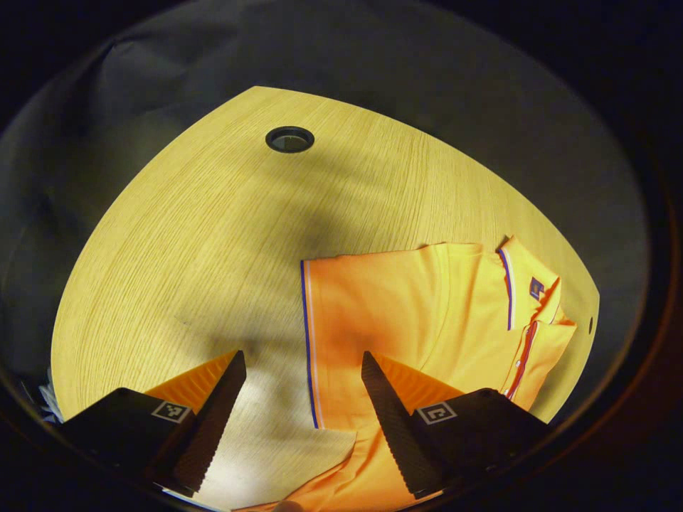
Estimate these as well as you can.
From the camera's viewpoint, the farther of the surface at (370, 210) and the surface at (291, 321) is the surface at (370, 210).
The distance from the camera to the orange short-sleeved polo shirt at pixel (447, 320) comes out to 18.3cm.
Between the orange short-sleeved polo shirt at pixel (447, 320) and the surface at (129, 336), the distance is 28.6cm.
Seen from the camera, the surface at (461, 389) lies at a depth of 15.9cm.
